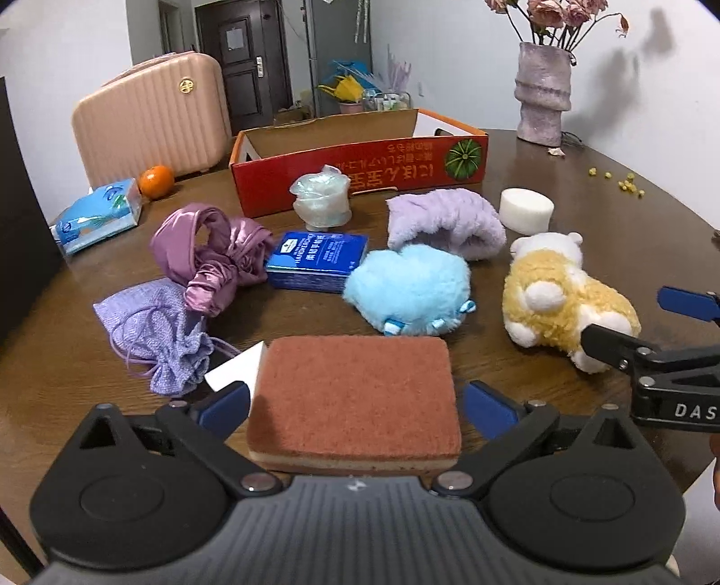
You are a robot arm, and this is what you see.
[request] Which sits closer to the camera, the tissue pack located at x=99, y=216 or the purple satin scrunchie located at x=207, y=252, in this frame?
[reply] The purple satin scrunchie.
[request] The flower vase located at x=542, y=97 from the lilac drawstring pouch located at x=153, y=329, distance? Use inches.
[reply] 30.6 in.
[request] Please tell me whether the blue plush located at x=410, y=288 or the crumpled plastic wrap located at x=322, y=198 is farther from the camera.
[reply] The crumpled plastic wrap.
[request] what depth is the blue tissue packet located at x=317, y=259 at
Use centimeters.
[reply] 25.7 cm.
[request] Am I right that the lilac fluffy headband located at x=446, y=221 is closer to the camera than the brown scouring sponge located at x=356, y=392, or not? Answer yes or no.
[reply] No.
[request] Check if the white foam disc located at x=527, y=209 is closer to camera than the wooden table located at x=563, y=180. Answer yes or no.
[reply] Yes.
